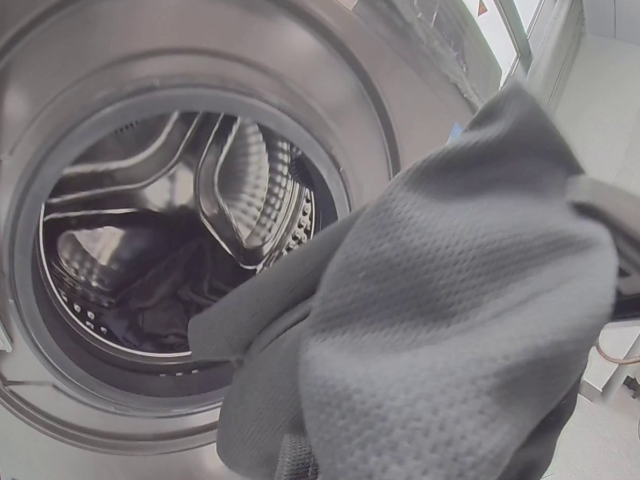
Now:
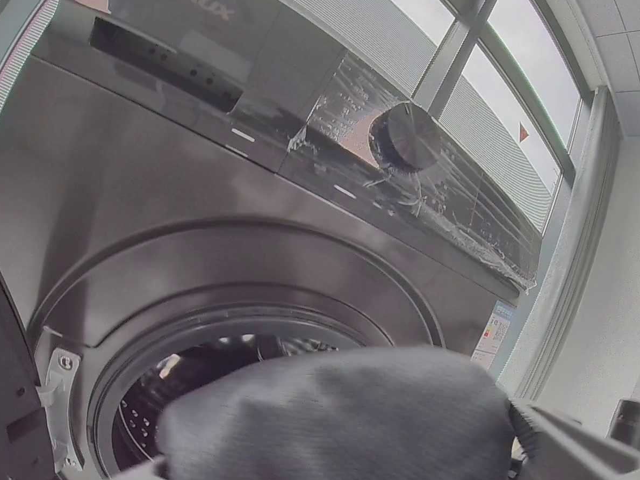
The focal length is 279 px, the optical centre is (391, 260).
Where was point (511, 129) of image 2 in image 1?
[469, 3]
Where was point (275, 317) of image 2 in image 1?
[214, 89]
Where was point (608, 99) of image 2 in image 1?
out of view
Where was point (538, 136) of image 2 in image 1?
[497, 14]
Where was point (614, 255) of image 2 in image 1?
hidden
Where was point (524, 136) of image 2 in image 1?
[483, 11]
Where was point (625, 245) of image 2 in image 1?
[573, 137]
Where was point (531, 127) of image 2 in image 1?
[492, 3]
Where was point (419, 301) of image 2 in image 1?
[377, 96]
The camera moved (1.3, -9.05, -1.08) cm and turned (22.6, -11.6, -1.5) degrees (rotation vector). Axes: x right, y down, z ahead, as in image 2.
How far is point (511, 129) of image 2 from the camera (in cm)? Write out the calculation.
Match in image 1: (469, 3)
Lens distortion: too large to triangulate
Depth by eye ≈ 150.9 cm
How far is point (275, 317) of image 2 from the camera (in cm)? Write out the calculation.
Match in image 1: (214, 89)
Lens distortion: too large to triangulate
Depth by eye ≈ 20.6 cm
